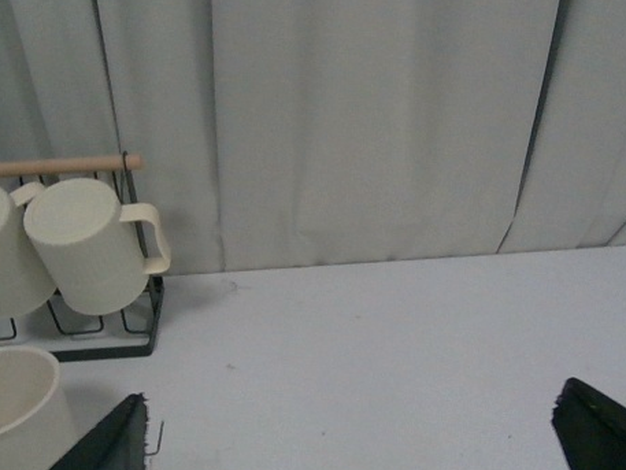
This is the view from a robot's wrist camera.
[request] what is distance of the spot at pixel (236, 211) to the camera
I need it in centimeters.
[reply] Around 59.7 centimeters.
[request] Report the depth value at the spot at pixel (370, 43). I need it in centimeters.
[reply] Around 51.9 centimeters.
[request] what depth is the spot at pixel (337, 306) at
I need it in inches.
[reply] Around 23.1 inches.
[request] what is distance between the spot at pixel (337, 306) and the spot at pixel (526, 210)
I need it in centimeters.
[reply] Around 24.9 centimeters.
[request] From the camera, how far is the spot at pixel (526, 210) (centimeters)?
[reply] Around 64.4 centimeters.
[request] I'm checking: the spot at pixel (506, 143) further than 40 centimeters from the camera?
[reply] Yes.
